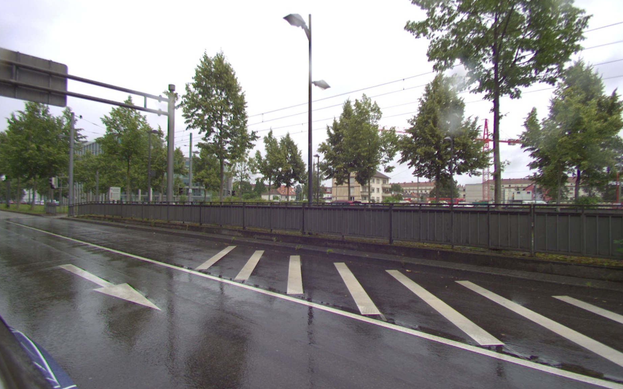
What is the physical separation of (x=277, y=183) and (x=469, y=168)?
23.7 metres

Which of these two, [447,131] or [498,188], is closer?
[498,188]

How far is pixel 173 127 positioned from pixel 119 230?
5.73 m

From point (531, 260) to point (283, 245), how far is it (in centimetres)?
623

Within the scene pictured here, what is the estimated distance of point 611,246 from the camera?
5.45 m

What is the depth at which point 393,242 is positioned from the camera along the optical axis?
26.3ft

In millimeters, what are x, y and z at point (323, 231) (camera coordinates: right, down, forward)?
(329, 1007, 9325)

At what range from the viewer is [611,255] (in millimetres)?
5411

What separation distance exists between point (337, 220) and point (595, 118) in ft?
47.3

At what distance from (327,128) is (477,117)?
14515 mm

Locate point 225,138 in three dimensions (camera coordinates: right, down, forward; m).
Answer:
(-3.83, -2.43, 14.91)

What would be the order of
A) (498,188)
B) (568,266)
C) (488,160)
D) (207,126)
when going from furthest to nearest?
(488,160)
(207,126)
(498,188)
(568,266)

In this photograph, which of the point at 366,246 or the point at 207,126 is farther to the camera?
the point at 207,126

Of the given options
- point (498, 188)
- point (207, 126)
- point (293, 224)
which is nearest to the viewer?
point (498, 188)

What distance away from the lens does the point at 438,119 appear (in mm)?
28159

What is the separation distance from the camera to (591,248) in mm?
5621

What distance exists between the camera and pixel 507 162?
6894 millimetres

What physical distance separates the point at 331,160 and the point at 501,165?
2853cm

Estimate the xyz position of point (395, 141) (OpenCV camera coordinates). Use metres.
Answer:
(5.40, -3.32, 21.61)

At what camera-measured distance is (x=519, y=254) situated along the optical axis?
6367mm

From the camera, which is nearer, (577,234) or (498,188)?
(577,234)

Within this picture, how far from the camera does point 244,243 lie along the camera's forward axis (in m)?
10.7

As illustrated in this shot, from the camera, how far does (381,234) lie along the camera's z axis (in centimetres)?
815
